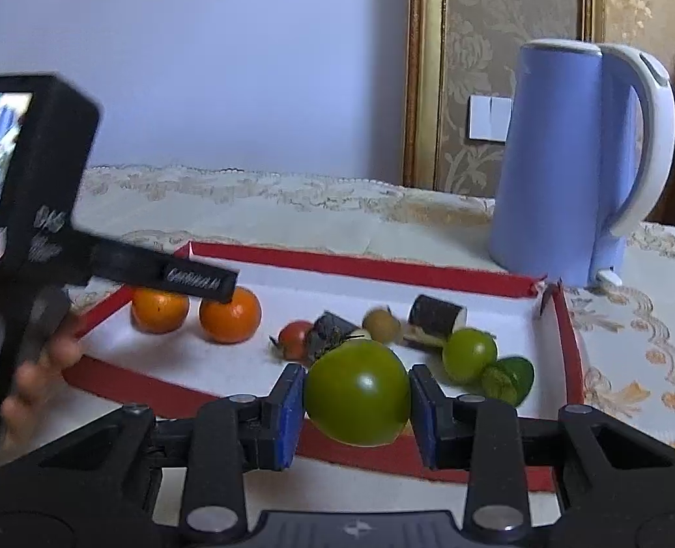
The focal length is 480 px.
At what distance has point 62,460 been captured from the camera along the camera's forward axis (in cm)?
7.2

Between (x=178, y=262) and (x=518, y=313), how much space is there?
0.272m

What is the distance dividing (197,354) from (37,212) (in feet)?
0.635

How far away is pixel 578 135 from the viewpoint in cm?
38.9

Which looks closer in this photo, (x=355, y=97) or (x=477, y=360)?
(x=477, y=360)

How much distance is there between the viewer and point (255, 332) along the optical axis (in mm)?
346

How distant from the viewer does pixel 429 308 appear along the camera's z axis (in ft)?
1.076

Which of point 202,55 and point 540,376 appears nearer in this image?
point 540,376

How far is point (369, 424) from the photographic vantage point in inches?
4.90

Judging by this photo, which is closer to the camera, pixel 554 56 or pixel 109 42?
pixel 554 56

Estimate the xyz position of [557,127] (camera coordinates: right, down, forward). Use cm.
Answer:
(19.9, -13.3, 39.7)

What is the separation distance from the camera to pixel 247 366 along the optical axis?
320mm

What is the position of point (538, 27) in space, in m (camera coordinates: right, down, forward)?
(0.406, -0.501, 0.841)

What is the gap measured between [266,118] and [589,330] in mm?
903

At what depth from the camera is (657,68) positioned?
312 mm

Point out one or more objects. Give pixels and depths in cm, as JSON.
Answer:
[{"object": "large green tomato", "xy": [359, 392], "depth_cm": 12.4}]

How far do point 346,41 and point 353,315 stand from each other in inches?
32.16

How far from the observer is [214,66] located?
1.042m
